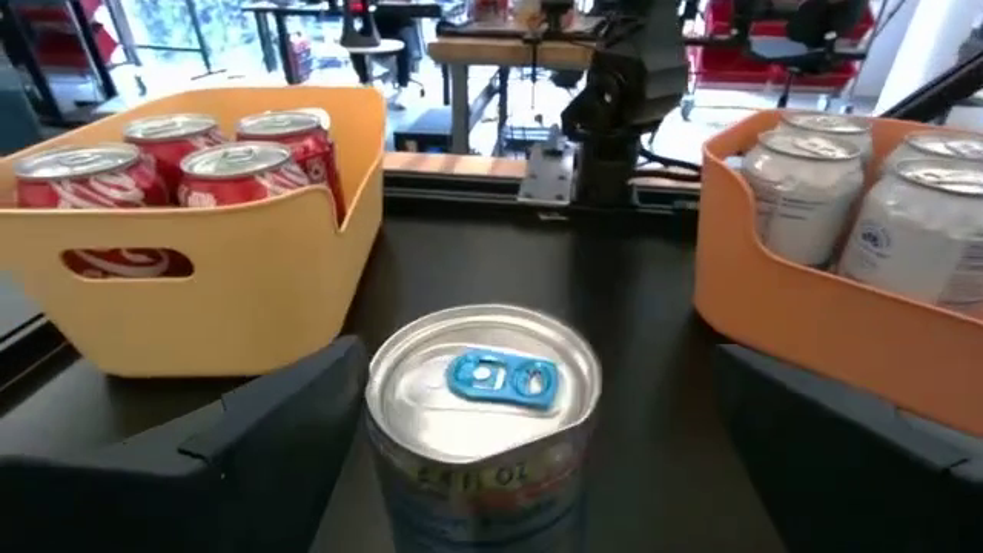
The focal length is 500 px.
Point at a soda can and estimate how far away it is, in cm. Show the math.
Location: (913, 254)
Endpoints: (910, 160), (910, 297)
Apparent span = 297 - 160 = 137 px
Real span ≈ 7.2 cm
Distance from the camera = focal length * real span / apparent span = 500 * 7.2 / 137 = 26.3 cm
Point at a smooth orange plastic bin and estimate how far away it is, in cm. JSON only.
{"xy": [231, 321], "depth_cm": 26.4}
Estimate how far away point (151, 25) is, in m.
3.60
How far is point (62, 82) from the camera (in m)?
3.41
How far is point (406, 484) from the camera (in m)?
0.10
